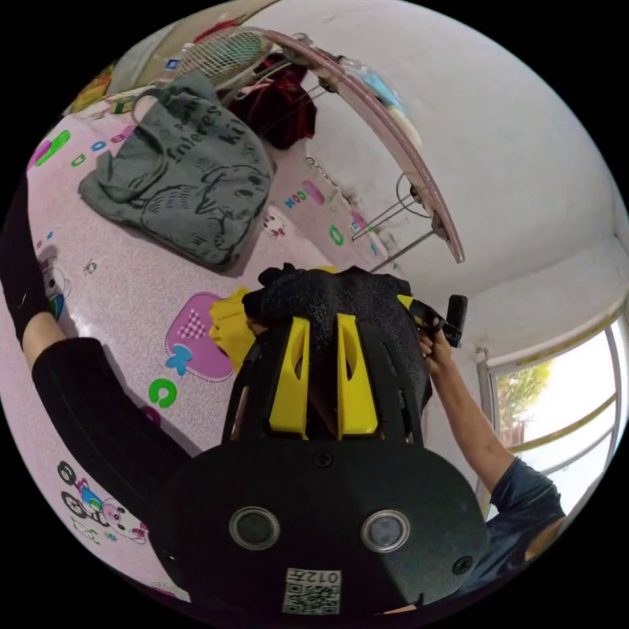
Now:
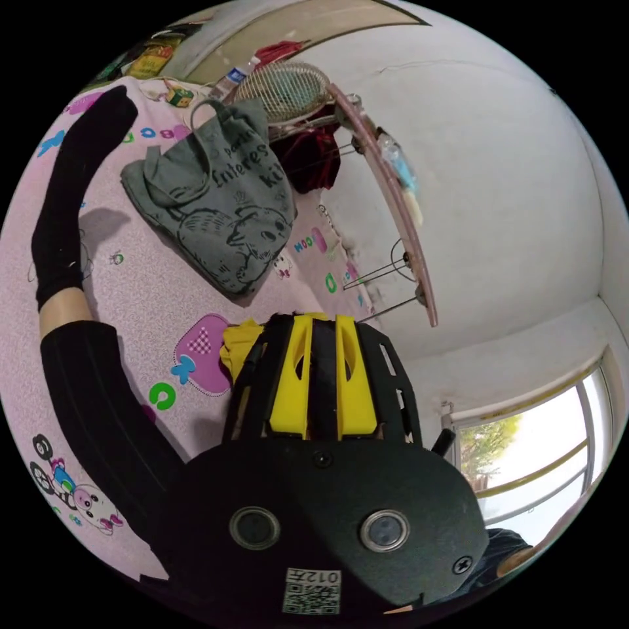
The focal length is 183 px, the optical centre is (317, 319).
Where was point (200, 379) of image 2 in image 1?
[199, 366]
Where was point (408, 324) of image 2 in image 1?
[431, 265]
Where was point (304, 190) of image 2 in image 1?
[285, 147]
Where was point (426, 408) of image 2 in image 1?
[461, 355]
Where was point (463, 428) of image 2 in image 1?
[498, 374]
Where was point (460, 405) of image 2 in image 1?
[494, 351]
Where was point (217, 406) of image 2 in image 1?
[225, 391]
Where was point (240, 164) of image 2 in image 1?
[195, 133]
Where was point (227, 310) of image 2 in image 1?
[215, 285]
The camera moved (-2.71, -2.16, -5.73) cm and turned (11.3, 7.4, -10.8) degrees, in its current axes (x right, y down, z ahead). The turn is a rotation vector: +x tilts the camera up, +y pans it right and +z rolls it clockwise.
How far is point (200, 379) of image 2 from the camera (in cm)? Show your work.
Match in image 1: (199, 366)
Lens distortion: too large to triangulate
Depth by eye ≈ 25.3 cm
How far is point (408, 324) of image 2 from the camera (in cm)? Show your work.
Match in image 1: (431, 265)
Lens distortion: too large to triangulate
Depth by eye ≈ 126.3 cm
